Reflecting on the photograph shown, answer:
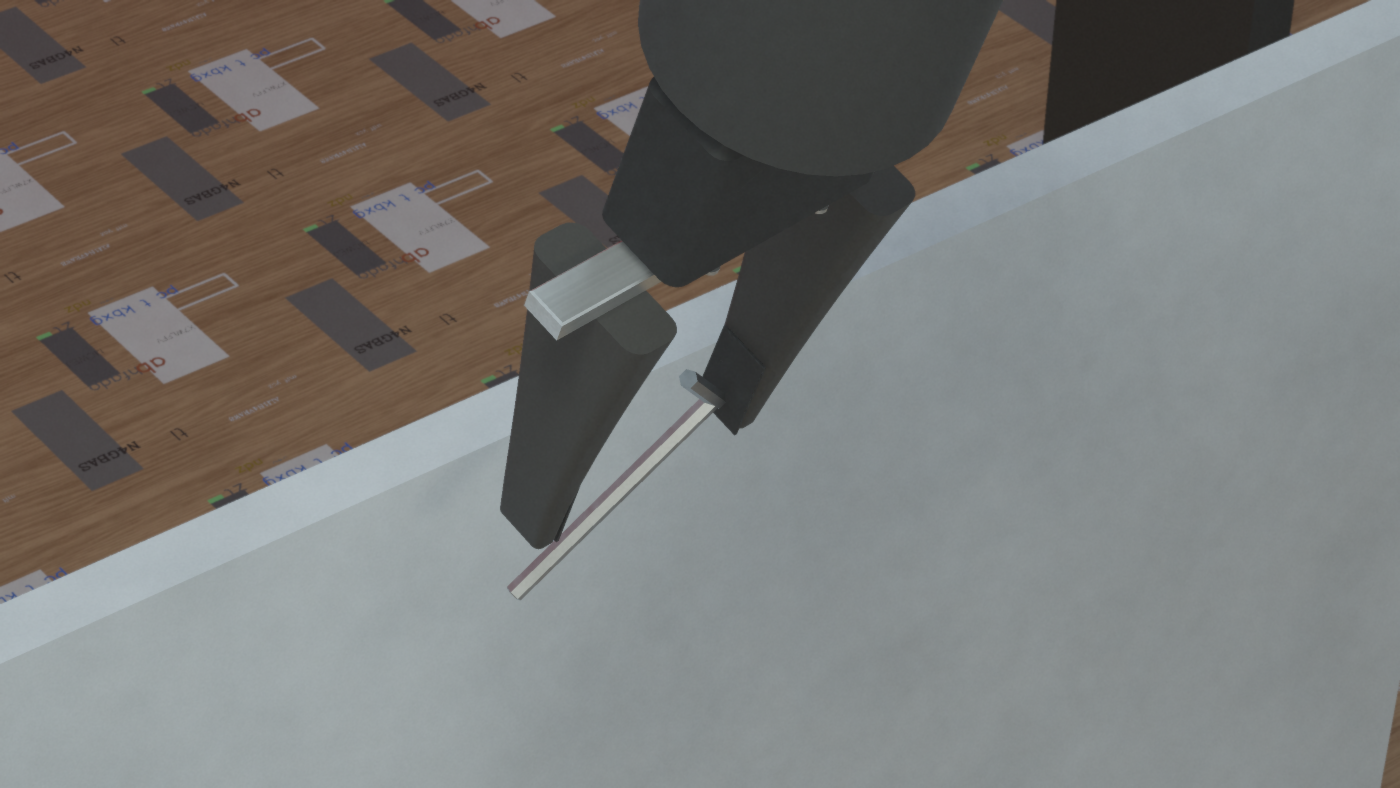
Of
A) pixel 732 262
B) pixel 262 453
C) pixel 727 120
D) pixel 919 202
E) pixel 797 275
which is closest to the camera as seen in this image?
pixel 727 120

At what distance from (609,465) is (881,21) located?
35.1cm

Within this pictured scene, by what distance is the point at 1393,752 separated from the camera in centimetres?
236.9

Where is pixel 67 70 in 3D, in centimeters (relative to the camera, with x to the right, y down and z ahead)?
(-46.2, -23.6, 291.1)

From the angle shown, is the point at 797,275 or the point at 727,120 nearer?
the point at 727,120

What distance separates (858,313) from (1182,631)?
0.26m

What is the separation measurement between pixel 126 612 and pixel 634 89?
190.6 centimetres

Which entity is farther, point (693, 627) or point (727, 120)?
point (693, 627)

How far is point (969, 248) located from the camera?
3.857 feet

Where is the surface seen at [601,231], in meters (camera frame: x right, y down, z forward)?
(-0.068, -0.113, 2.769)

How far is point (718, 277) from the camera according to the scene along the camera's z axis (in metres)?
2.73

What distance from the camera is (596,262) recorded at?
0.87 metres

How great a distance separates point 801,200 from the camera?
34.46 inches

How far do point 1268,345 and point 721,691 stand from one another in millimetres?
229

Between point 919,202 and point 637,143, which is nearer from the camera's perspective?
point 637,143

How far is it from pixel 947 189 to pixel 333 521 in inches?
9.16

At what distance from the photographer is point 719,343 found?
0.97m

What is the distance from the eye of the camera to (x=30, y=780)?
1038 millimetres

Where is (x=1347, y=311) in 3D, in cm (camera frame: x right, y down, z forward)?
(21.5, -2.7, 132.4)

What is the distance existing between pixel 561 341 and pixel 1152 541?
479 mm

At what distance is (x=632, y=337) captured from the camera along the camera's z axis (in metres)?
0.86

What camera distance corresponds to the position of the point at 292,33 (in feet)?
9.71

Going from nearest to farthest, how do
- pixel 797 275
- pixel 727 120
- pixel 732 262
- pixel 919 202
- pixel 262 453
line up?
pixel 727 120 → pixel 797 275 → pixel 919 202 → pixel 262 453 → pixel 732 262
